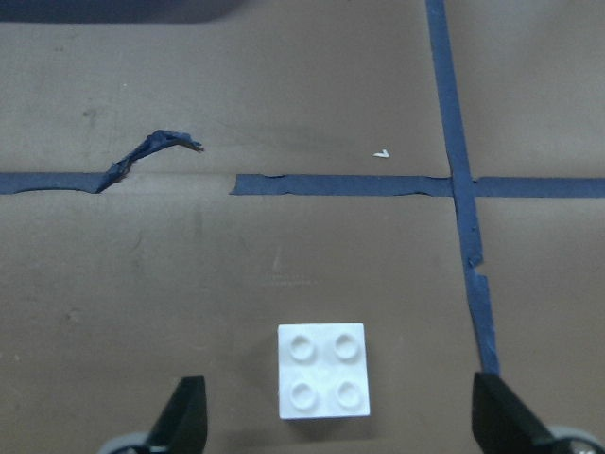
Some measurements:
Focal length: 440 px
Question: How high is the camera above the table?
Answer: approx. 184 mm

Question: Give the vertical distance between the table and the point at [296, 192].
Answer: approx. 0 mm

